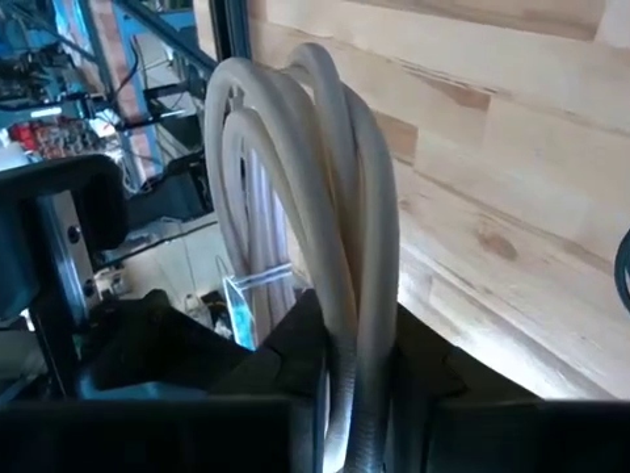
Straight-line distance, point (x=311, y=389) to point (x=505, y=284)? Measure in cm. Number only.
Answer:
33.3
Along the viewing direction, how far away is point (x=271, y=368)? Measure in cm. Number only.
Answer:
6.6
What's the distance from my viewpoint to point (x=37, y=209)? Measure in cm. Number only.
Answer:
12.9
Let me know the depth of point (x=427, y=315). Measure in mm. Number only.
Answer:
457
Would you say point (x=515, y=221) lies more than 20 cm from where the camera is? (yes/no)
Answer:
Yes.
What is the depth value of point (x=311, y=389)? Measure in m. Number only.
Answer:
0.059
